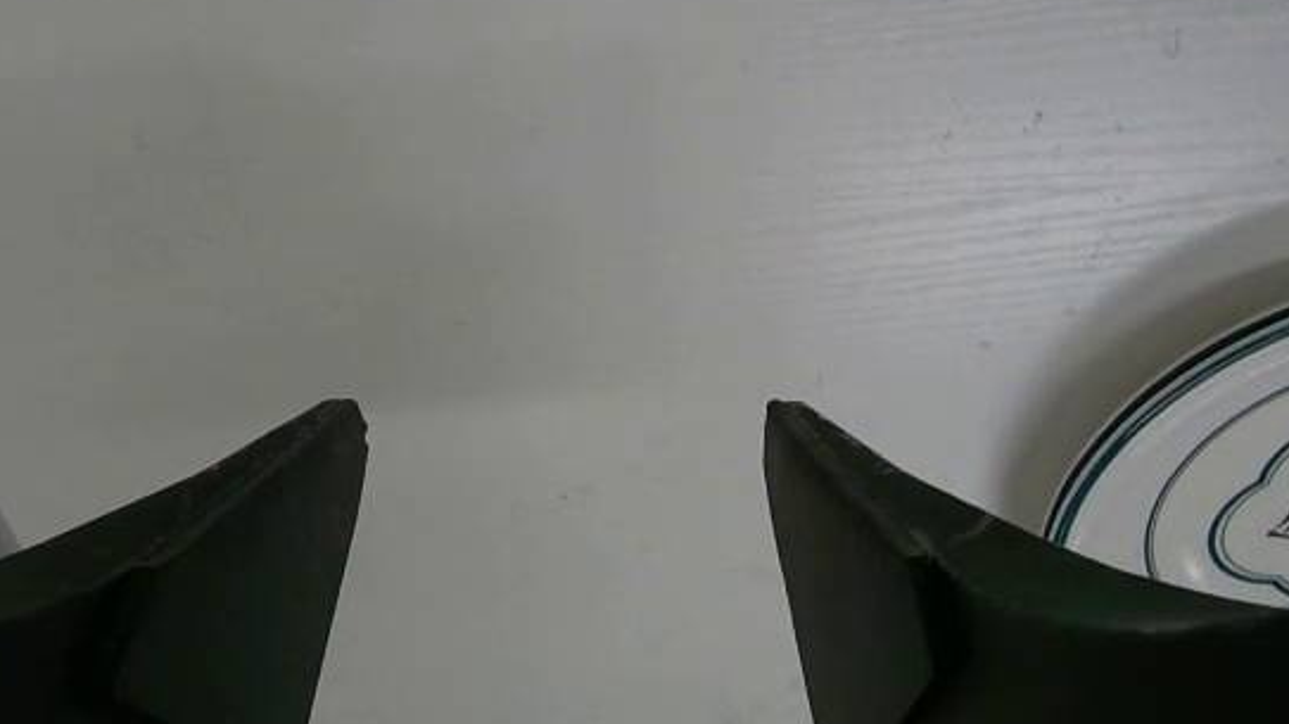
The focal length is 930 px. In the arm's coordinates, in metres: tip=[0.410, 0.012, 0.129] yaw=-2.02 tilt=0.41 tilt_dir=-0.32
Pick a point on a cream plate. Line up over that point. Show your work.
Cream plate: pixel (1211, 490)
Where the gripper would land: (593, 186)
Gap right in the picture ≈ 0.187 m
Gap up in the picture ≈ -0.092 m
Picture right, in the arm's axes = (cos(yaw), sin(yaw)) = (cos(-2.02), sin(-2.02)) = (-0.434, -0.901)
Picture up, in the arm's axes = (-sin(yaw), cos(yaw)) = (0.901, -0.434)
Move = gap right * picture right + gap up * picture up = 0.187 * (-0.434, -0.901) + (-0.092) * (0.901, -0.434) = (-0.164, -0.129) m
New position = tip + move = (0.410, 0.012) + (-0.164, -0.129) = (0.246, -0.117) m
Length of the move = sqrt((-0.164)^2 + (-0.129)^2) = 0.209 m
Lined up already (within 0.02 m)? 0.209 >= 0.02, so no
